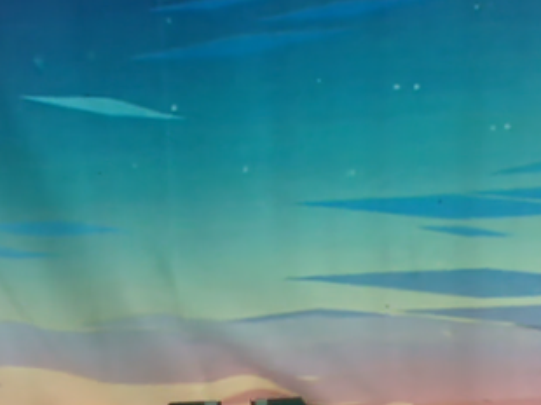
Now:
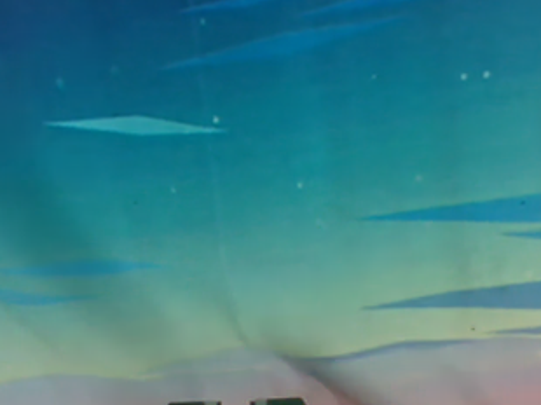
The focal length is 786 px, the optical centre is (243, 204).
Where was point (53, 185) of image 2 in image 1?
[26, 152]
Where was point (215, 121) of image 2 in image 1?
[173, 109]
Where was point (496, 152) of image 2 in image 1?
[420, 156]
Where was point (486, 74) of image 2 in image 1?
[416, 86]
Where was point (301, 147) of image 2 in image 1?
[249, 137]
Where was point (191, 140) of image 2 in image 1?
[152, 122]
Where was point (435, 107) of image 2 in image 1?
[370, 111]
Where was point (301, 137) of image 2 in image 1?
[250, 128]
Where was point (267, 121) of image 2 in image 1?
[221, 111]
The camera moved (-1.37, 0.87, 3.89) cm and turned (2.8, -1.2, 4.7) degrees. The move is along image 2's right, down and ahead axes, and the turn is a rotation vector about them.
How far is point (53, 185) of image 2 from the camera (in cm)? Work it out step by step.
Same point in image 1: (26, 152)
Lens distortion: small
With the camera's turn undone = (26, 152) rotated by (-2.8, 1.2, -4.7) degrees = (42, 208)
Shift in y = 208 - 185 = 23 px
Pixels from centre = 208 - 204 = 4 px
Depth = (focal length × move down - pixels from centre × move ahead) / shift = (786 × 0.87 - 4 × 3.89) / 23 = (683.82 - 15.56) / 23 = 668.26 / 23 = 29.1 cm
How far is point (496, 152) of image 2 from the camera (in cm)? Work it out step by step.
Same point in image 1: (420, 156)
Lens distortion: small
With the camera's turn undone = (420, 156) rotated by (-2.8, 1.2, -4.7) degrees = (434, 179)
Shift in x = 434 - 496 = -62 px
Pixels from centre = 434 - 243 = 191 px
Depth = (focal length × move right - pixels from centre × move ahead) / shift = (786 × (-1.37) - 191 × 3.89) / (-62) = (-1076.82 - 742.99) / (-62) = -1819.81 / (-62) = 29.4 cm
